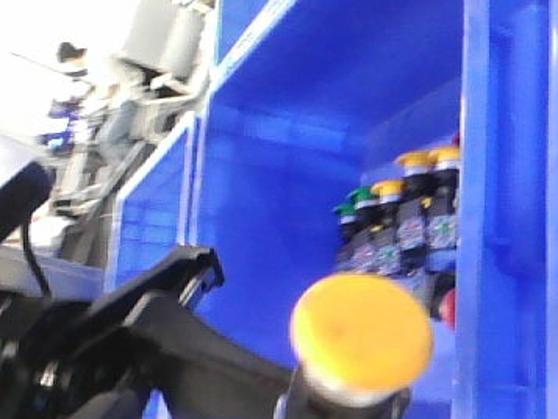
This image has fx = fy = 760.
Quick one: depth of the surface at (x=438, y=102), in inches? 23.6
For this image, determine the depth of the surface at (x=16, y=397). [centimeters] 24.9
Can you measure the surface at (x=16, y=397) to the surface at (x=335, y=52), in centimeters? 37.0
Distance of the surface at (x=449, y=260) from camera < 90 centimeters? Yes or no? yes
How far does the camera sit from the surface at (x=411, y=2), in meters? 0.470
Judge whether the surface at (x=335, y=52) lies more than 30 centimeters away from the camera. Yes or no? yes
